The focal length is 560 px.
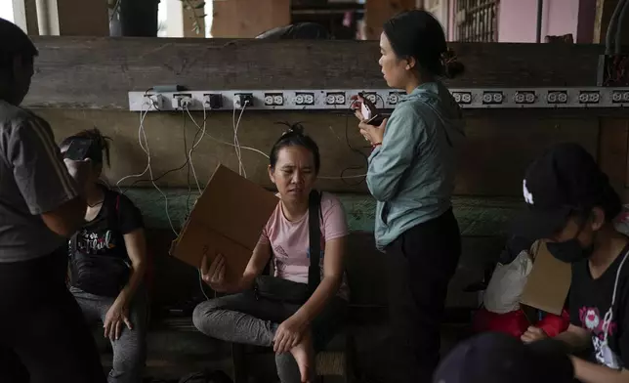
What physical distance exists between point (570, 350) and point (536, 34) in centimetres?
200

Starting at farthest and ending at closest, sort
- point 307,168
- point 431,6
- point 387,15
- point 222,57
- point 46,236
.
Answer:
point 431,6
point 387,15
point 222,57
point 307,168
point 46,236

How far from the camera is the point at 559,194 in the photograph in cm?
107

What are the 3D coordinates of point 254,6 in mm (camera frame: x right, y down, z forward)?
(-409, -1260, 3779)

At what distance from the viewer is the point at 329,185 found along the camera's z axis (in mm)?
2246

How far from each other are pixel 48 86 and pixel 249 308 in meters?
1.18

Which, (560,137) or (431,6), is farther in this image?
(431,6)

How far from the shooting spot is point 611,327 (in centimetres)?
112

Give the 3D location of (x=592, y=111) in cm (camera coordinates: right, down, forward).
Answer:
(109, -31, 218)

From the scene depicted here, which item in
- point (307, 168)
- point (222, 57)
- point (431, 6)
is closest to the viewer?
point (307, 168)

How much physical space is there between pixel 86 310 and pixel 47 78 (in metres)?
0.91

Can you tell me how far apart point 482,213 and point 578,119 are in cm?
53

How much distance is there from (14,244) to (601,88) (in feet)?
6.73

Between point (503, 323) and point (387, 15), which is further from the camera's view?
point (387, 15)

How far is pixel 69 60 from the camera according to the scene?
2143 mm

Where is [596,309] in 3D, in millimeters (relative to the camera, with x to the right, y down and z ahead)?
(596, 249, 1175)

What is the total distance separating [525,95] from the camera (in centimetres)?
213

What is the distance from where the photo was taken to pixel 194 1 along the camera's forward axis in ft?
10.3

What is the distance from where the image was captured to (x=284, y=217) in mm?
1905

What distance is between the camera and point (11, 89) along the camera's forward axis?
1.21 meters

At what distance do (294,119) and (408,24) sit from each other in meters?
0.74

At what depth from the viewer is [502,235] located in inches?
88.0
